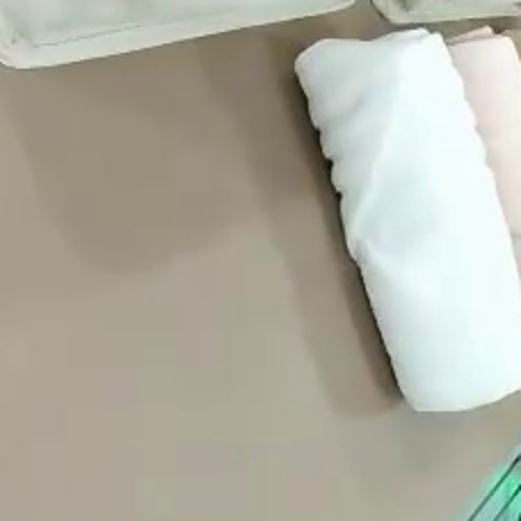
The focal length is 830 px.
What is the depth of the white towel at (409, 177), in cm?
44.1
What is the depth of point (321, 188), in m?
0.450
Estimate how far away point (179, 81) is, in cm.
37.3
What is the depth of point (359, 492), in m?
0.450
